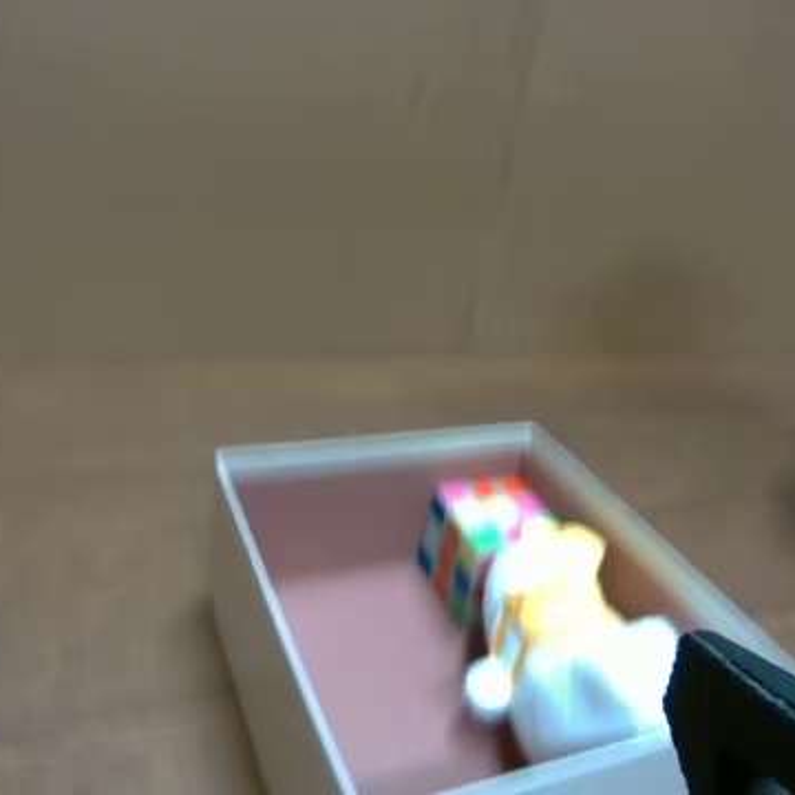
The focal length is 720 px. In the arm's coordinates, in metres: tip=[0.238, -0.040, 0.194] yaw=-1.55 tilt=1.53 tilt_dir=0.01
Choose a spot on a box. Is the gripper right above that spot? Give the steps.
Box: pixel (343, 641)
Going straight down, the gripper lands: below the image
Error right in the image ≈ 0.042 m
Error up in the image ≈ 0.195 m
Image right, in the arm's axes = (cos(yaw), sin(yaw)) = (cos(-1.55), sin(-1.55)) = (0.021, -1.000)
Image up, in the arm's axes = (-sin(yaw), cos(yaw)) = (1.000, 0.021)
Move = error right × image right + error up × image up = 0.042 × (0.021, -1.000) + 0.195 × (1.000, 0.021) = (0.196, -0.038) m
New position = tip + move = (0.238, -0.040) + (0.196, -0.038) = (0.434, -0.078) m
Length of the move = √(0.196² + (-0.038)²) = 0.200 m
Lined up (within 0.02 m)? 0.200 ≥ 0.02, so no
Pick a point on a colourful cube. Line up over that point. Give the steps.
Colourful cube: pixel (484, 509)
Going straight down, the gripper lands: below the image
Error right in the image ≈ 0.111 m
Error up in the image ≈ 0.245 m
Image right, in the arm's axes = (cos(yaw), sin(yaw)) = (cos(-1.55), sin(-1.55)) = (0.021, -1.000)
Image up, in the arm's axes = (-sin(yaw), cos(yaw)) = (1.000, 0.021)
Move = error right × image right + error up × image up = 0.111 × (0.021, -1.000) + 0.245 × (1.000, 0.021) = (0.247, -0.106) m
New position = tip + move = (0.238, -0.040) + (0.247, -0.106) = (0.485, -0.146) m
Length of the move = √(0.247² + (-0.106)²) = 0.269 m
Lined up before the move (within 0.02 m)? 0.269 ≥ 0.02, so no
